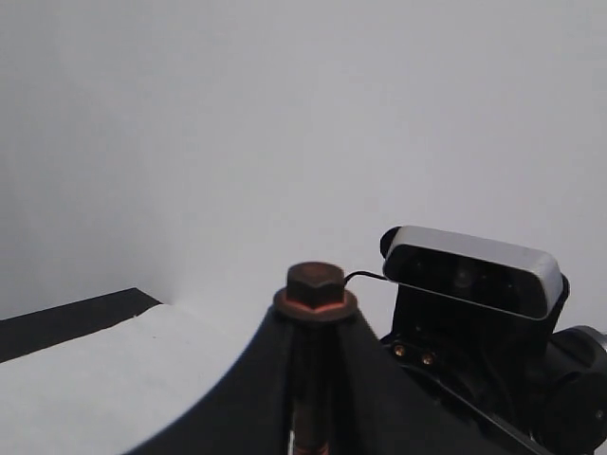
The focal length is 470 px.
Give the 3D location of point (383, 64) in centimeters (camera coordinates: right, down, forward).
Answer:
(11.3, -20.3, 67.0)

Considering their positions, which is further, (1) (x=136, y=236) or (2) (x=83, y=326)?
(1) (x=136, y=236)

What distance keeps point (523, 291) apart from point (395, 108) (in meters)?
0.506

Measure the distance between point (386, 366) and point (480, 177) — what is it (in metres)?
0.607

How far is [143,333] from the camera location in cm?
69.4

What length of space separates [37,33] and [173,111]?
315 millimetres

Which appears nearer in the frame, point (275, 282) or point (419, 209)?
point (419, 209)

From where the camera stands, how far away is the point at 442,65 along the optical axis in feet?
2.099

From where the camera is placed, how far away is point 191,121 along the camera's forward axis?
785mm

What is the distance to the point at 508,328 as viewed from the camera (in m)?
0.227

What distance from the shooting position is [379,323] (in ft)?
2.376

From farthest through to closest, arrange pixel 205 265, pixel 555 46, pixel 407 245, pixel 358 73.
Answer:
pixel 205 265
pixel 358 73
pixel 555 46
pixel 407 245

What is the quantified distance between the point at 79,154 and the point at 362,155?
0.526m

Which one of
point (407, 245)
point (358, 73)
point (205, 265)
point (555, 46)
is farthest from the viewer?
point (205, 265)

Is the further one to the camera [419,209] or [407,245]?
[419,209]

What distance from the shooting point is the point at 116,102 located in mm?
826

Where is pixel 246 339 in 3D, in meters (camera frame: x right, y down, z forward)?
(-0.099, 0.224, 0.793)

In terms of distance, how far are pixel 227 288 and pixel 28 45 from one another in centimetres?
58.1

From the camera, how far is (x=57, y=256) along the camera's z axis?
903 millimetres

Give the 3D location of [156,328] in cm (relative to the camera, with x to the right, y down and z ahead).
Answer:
(-22.7, 18.6, 72.1)

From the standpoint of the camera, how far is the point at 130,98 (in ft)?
2.676

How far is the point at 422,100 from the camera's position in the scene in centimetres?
65.7

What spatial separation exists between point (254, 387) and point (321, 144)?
2.140ft
